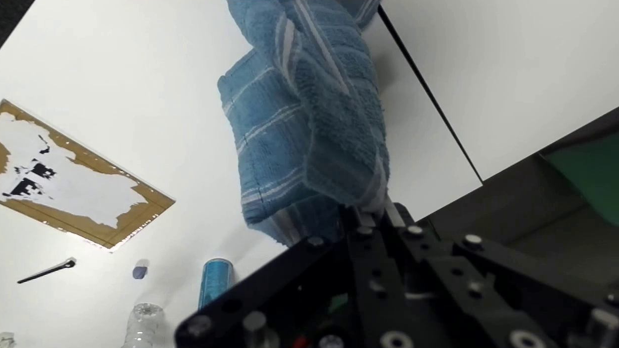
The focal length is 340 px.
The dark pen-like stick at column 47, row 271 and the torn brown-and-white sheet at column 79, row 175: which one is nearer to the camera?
the torn brown-and-white sheet
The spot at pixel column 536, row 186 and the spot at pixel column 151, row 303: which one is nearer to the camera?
the spot at pixel column 151, row 303
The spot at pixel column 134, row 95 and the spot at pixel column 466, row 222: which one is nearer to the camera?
the spot at pixel column 134, row 95
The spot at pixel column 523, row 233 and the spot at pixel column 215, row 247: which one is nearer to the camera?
the spot at pixel column 215, row 247
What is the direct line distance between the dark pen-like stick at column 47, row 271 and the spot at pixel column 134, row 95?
about 19.7 in
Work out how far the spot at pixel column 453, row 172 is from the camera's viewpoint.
about 27.4 in
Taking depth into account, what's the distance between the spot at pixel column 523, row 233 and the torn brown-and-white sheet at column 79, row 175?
about 63.3 in
